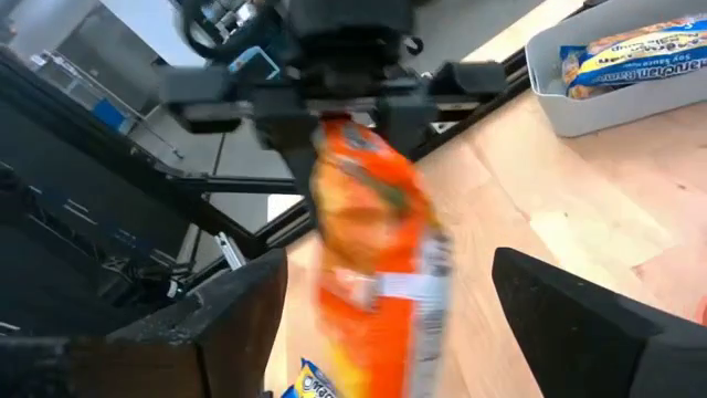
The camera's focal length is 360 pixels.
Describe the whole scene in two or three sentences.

A blurry orange packet hangs from a black robotic gripper above a light wooden table. A grey bin with a blue and yellow ramen packet in it sits at the upper right, and part of another blue and yellow packet shows at the bottom. Dark fingers reach in from the lower edge, and a dark frame and grey floor are visible behind the table.

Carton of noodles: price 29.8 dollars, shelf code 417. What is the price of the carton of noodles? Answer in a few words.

29.8 dollars

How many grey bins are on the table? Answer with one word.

One

What distance separates the grey bin at x=602, y=93 from the camera (m)?

Roughly 0.386 meters

How far away from the viewer does the yellow-blue packet at x=635, y=61 sit (m)?

Roughly 0.354 meters

Estimate depth: the spot at pixel x=653, y=112. (in m)

Roughly 0.392 meters

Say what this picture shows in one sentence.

It shows a robot workspace with a wooden table, where an orange packet is held up by a black gripper near a grey bin.

